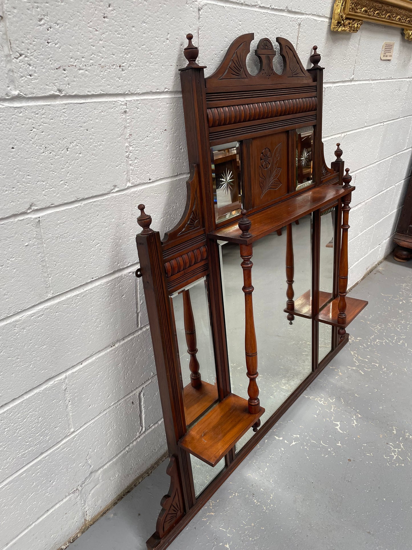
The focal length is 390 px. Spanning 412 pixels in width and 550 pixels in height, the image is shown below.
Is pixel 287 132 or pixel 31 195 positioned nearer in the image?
pixel 31 195

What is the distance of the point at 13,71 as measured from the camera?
70 cm

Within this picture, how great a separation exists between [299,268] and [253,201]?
40cm

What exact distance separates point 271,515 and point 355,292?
1.49 meters

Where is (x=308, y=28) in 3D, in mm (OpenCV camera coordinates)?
(355, -855, 1344)

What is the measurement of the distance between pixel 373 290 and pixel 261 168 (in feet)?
4.86

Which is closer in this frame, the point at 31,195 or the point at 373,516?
the point at 31,195

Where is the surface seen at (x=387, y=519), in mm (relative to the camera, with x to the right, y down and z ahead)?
(508, 686, 1084)

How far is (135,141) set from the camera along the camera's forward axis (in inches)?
36.2

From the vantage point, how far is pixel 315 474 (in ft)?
4.01

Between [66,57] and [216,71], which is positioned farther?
[216,71]

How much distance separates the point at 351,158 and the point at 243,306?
111cm

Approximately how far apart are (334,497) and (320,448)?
0.56 feet

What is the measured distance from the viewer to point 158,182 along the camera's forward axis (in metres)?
1.00

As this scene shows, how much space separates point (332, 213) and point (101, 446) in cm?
118

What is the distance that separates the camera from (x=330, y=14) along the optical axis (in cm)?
143

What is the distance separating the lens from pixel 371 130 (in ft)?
6.53

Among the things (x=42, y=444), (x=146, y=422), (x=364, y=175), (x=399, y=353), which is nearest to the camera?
(x=42, y=444)

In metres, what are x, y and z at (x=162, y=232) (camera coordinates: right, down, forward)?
(-0.12, -0.11, 1.05)

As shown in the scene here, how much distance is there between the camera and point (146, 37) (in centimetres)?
87

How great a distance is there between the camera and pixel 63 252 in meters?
0.86

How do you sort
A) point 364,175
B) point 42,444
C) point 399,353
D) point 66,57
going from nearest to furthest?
point 66,57
point 42,444
point 399,353
point 364,175

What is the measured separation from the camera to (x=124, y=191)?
934 millimetres
